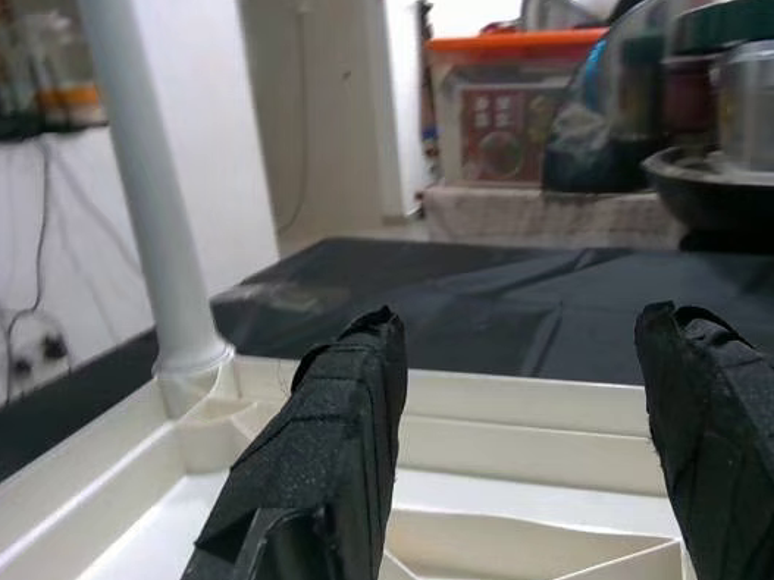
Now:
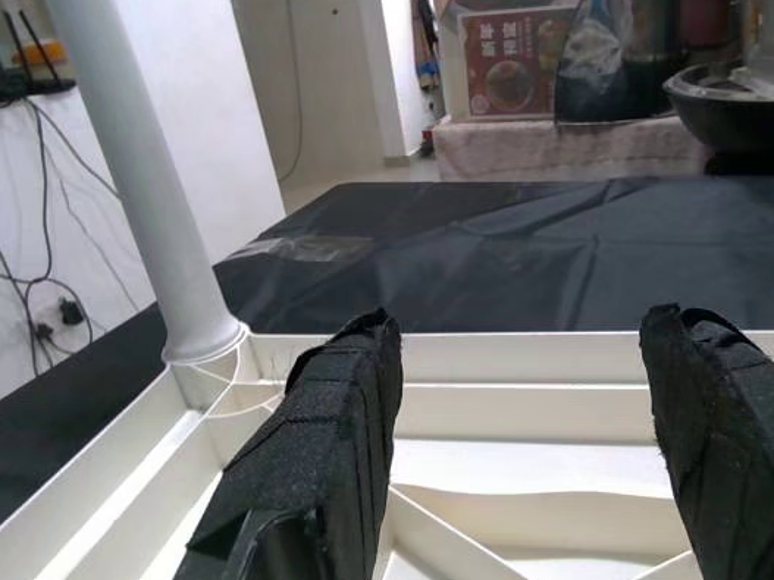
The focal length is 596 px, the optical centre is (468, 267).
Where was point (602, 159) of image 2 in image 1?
[586, 229]
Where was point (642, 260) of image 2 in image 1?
[603, 326]
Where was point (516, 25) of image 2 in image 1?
[509, 99]
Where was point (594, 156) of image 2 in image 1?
[578, 226]
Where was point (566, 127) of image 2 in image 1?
[552, 196]
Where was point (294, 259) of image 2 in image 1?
[270, 306]
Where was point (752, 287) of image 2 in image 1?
hidden
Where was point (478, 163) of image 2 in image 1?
[466, 226]
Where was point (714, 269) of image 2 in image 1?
hidden
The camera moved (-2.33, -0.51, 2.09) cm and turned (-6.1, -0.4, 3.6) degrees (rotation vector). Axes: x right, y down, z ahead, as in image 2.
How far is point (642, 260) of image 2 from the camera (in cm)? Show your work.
Same point in image 1: (603, 326)
Lens distortion: small
Corrected for the turn = (603, 326) rotated by (6.1, 0.4, -3.6) degrees = (608, 254)
Parallax in x = 608 - 642 = -34 px
Pixels from centre = 608 - 468 = 140 px
Depth = (focal length · move right - pixels from centre · move ahead) / parallax = (596 · (-2.33) - 140 · 2.09) / (-34) = (-1388.68 - 292.6) / (-34) = -1681.28 / (-34) = 49.4 cm
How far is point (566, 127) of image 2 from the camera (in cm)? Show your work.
Same point in image 1: (552, 196)
Lens distortion: small
Corrected for the turn = (552, 196) rotated by (6.1, 0.4, -3.6) degrees = (551, 125)
Parallax in x = 551 - 566 = -15 px
Pixels from centre = 551 - 468 = 83 px
Depth = (focal length · move right - pixels from centre · move ahead) / parallax = (596 · (-2.33) - 83 · 2.09) / (-15) = (-1388.68 - 173.47) / (-15) = -1562.15 / (-15) = 104.1 cm
